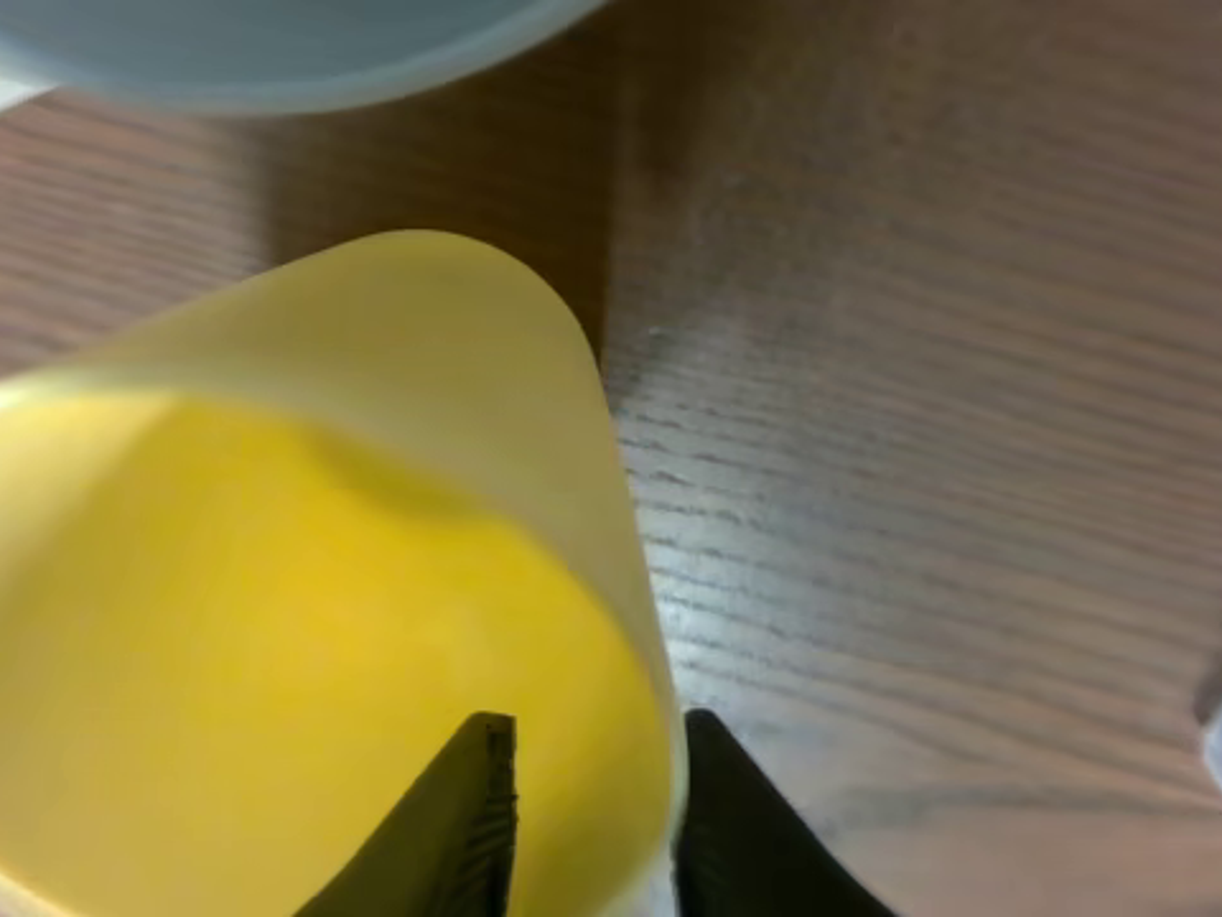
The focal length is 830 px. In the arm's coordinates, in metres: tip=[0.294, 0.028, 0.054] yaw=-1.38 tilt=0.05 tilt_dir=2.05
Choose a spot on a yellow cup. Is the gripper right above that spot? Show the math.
Yellow cup: pixel (123, 645)
Going straight down, the gripper lands at: (588, 481)
Error right in the picture: about -0.056 m
Error up in the picture: about 0.006 m, after correcting for the viewing angle (in raw pixels, the point is below the landing spot)
Picture right, in the arm's axes = (cos(yaw), sin(yaw)) = (cos(-1.38), sin(-1.38)) = (0.190, -0.982)
Picture up, in the arm's axes = (-sin(yaw), cos(yaw)) = (0.982, 0.190)
Move = error right * picture right + error up * picture up = -0.056 * (0.190, -0.982) + 0.006 * (0.982, 0.190) = (-0.005, 0.056) m
New position = tip + move = (0.294, 0.028) + (-0.005, 0.056) = (0.289, 0.084) m
Length of the move = sqrt((-0.005)^2 + 0.056^2) = 0.056 m
Lined up (within 0.02 m)? 0.056 >= 0.02, so no
